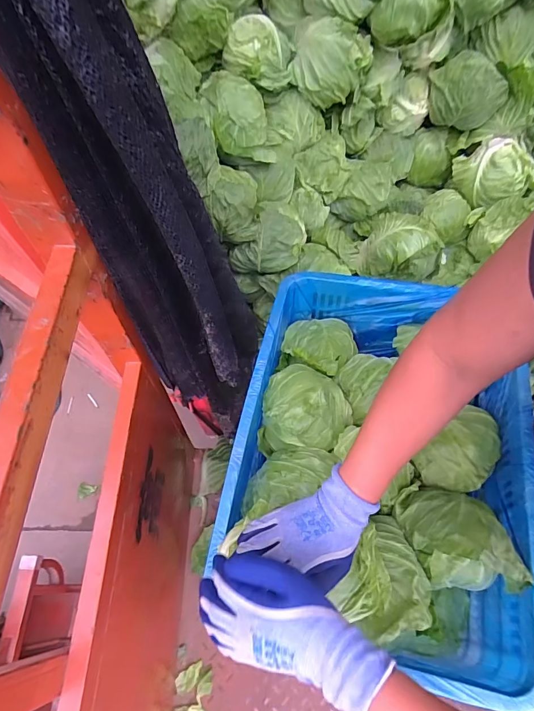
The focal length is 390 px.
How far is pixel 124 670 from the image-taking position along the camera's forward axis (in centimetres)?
90.9

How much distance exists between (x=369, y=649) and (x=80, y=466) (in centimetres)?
256.6

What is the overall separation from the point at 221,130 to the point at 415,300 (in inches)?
19.69

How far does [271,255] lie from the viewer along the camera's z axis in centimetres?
89.4

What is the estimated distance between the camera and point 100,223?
0.56m

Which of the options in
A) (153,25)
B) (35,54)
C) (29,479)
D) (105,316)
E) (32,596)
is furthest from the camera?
(32,596)

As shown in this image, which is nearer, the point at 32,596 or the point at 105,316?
the point at 105,316

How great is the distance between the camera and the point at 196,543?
3.516ft

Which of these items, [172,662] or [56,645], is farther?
[56,645]

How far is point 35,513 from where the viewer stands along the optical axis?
7.239 feet

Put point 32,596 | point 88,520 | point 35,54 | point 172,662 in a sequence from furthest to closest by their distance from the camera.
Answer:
point 88,520, point 32,596, point 172,662, point 35,54

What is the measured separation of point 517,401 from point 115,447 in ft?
2.17

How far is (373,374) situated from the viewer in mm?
671

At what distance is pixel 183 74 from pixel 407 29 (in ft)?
1.52

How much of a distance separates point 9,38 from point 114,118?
0.12 metres

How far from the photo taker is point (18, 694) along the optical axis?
1.287 ft

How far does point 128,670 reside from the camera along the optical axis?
912mm

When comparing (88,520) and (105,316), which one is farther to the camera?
(88,520)

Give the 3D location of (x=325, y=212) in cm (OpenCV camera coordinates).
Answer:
(15.1, -36.0, 103.8)

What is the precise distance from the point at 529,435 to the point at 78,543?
8.164 ft

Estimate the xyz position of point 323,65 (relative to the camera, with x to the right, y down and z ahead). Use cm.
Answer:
(11.9, -60.8, 88.6)

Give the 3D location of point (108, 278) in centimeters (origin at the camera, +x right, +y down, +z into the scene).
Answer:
(-22.7, -10.7, 57.0)

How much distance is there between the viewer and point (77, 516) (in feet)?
7.35
